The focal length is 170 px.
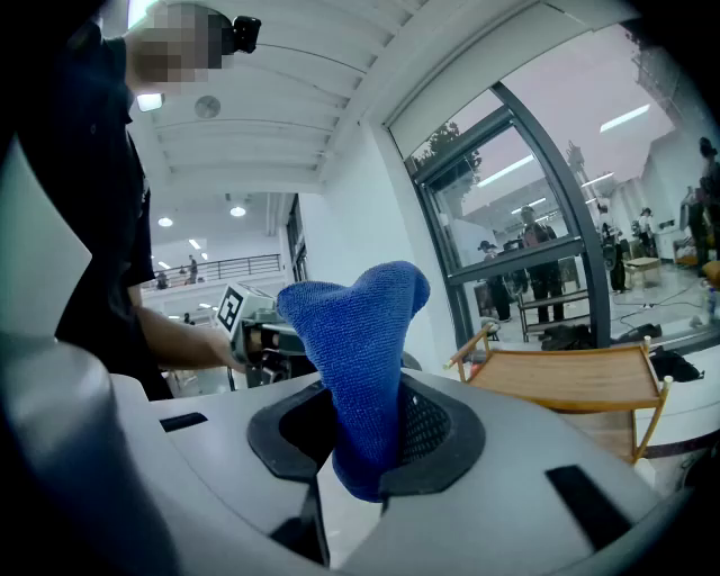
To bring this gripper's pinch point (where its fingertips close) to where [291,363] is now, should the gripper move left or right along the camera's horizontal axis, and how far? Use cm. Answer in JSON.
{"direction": "left", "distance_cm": 10.0}

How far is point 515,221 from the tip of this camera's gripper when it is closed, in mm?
1180

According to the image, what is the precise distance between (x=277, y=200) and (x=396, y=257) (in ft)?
18.029

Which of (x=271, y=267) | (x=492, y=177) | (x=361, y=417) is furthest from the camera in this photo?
(x=271, y=267)

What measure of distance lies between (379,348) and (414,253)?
1071 mm

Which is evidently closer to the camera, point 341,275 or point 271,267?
point 341,275

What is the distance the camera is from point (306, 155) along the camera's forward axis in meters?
1.780

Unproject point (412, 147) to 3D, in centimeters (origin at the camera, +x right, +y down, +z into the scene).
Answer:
(35.7, -113.3, 113.4)

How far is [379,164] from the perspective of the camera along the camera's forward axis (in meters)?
1.169

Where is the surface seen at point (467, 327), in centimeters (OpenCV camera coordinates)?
(78.3, 32.4, 121.7)

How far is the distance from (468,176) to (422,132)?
20.69 inches

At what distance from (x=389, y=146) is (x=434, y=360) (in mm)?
1730

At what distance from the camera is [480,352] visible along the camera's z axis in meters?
1.184

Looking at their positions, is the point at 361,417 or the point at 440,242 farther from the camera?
the point at 440,242

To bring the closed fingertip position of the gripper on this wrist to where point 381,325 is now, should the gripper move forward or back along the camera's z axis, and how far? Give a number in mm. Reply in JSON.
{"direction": "back", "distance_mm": 26}

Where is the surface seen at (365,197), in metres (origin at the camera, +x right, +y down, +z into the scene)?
(-0.029, -0.787, 1.390)

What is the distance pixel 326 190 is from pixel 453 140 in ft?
5.458

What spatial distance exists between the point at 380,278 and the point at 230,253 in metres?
7.274

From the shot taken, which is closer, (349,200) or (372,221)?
(372,221)

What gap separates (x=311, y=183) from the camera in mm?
2014

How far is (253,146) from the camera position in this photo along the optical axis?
4.470ft

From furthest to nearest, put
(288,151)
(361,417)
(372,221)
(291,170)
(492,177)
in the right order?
(291,170) → (288,151) → (372,221) → (492,177) → (361,417)

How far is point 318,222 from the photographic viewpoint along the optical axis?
244.4 cm

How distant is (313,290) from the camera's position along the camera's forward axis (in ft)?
0.285

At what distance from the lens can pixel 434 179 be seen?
111.7cm

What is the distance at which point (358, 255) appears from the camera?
162.8 cm

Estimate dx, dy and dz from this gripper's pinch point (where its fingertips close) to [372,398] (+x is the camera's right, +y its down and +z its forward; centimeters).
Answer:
(0.9, 0.3, -3.1)
